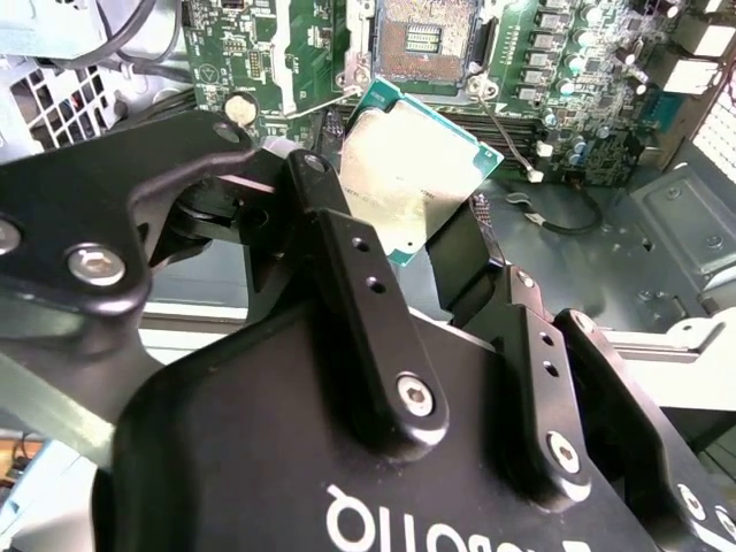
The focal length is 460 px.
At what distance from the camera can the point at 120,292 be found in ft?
0.21

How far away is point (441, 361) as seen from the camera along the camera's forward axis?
0.286 feet

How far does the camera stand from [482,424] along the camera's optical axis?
0.08 metres

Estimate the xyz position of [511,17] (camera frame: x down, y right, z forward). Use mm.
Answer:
(-148, 84, 260)

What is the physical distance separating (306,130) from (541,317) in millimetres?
246

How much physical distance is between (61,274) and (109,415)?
0.02 m

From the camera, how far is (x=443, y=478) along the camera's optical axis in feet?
0.22

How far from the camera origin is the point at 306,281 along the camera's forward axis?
0.307 feet

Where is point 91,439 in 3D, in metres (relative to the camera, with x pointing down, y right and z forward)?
(0.023, -0.038, 0.063)

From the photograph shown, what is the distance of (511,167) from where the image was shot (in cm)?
32.3

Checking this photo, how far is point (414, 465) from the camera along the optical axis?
6.7cm

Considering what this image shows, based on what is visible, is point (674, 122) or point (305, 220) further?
point (674, 122)

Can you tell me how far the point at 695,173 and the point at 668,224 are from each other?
3.8 cm

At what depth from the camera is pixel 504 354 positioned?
0.10 metres

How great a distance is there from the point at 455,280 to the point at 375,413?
84 millimetres

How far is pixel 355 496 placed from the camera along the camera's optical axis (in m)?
0.06

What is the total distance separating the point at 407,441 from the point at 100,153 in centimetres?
7.3

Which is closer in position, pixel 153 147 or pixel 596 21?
pixel 153 147

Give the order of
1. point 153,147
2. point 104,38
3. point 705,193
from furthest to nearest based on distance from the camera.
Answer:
point 705,193 → point 104,38 → point 153,147

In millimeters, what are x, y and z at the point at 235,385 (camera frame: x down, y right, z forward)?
(16, -18, 64)

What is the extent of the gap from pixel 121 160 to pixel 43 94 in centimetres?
22.2

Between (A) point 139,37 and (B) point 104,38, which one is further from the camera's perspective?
(A) point 139,37

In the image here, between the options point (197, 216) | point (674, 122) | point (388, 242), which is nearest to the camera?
point (197, 216)
